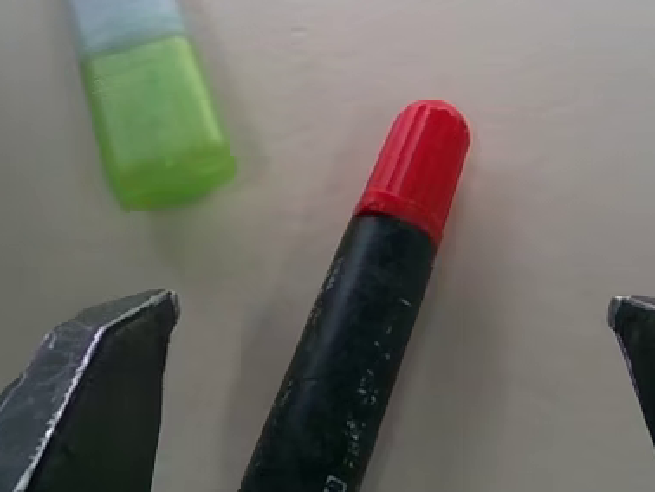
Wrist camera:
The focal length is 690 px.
Question: Does the black barrel located at [333, 394] sit beyond the 200 millimetres mark from the camera?
Answer: no

Question: Does point [239, 116] sit beyond the 200 millimetres mark from the camera?
Answer: no

Question: Does the highlighter located at [136, 30] sit beyond the 69 millimetres mark from the camera?
Answer: yes

Question: Does point [527, 234] sit beyond the 70 millimetres mark from the camera?
Answer: yes

Question: Does point [188, 177] sit beyond the 77 millimetres mark from the camera?
Answer: yes

Question: Does point [543, 201] sit beyond the 70 millimetres mark from the camera?
Answer: yes

